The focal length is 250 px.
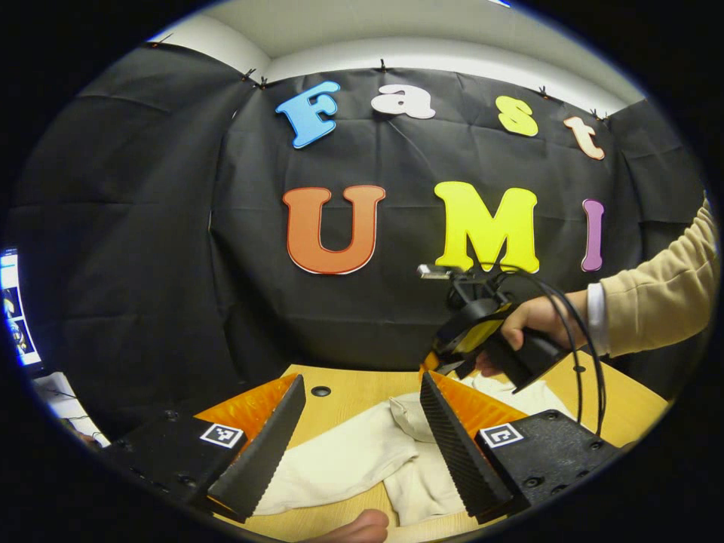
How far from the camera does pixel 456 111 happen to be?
0.628 m

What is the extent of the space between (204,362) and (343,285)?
58.6 cm

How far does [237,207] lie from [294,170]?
0.764ft

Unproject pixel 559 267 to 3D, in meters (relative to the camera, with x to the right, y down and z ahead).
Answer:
(0.647, -0.019, 0.599)

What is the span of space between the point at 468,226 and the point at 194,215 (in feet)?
2.838

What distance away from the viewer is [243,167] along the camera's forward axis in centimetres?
69.2

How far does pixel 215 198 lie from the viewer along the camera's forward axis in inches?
27.59

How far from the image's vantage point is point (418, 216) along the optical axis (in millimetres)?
647

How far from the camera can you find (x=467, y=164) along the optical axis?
0.624m

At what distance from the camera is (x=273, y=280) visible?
2.352 ft

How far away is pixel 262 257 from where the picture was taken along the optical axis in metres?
0.711

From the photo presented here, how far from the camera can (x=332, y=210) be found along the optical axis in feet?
2.266

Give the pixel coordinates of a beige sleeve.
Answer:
(657, 294)

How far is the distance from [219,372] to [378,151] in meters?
1.015

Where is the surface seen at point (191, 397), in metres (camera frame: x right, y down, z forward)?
(-0.599, 0.491, 0.572)
